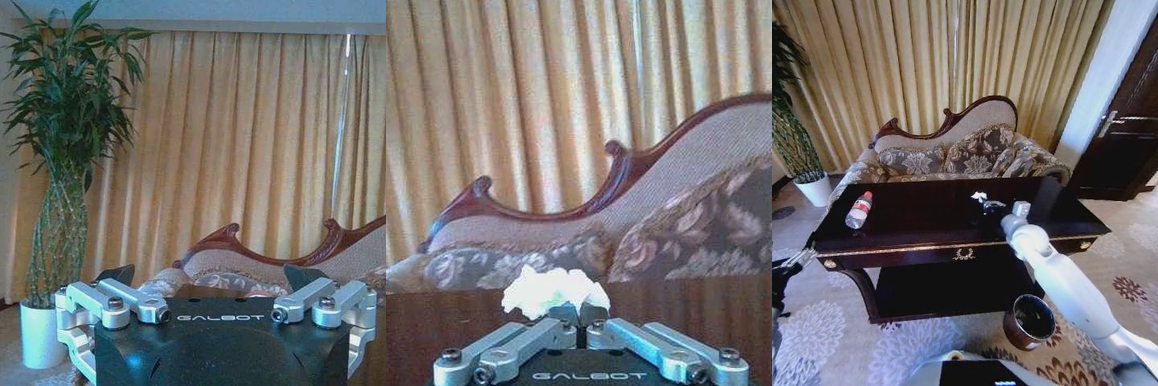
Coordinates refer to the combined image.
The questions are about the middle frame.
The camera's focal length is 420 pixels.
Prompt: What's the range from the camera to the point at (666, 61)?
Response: Roughly 2.09 m.

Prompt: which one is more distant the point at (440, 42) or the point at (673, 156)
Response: The point at (440, 42).

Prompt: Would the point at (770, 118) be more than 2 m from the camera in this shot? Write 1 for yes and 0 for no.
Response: 0

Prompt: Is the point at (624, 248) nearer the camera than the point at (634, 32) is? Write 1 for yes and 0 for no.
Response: 1

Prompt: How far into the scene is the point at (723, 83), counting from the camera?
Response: Roughly 2.11 m.

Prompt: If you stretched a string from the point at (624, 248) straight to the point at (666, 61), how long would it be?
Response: Roughly 1.10 m.

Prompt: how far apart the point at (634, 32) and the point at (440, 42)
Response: Roughly 1.02 m.

